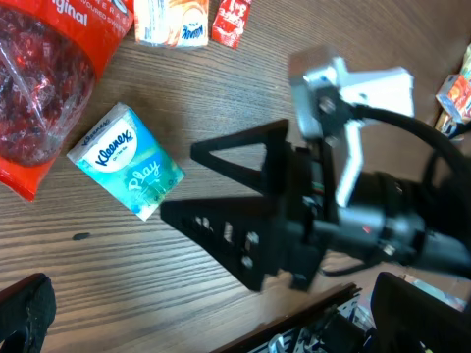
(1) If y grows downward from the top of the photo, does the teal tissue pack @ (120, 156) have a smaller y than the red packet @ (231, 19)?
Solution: No.
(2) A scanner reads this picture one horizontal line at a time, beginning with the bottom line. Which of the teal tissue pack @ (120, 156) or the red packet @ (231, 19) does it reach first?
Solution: The teal tissue pack.
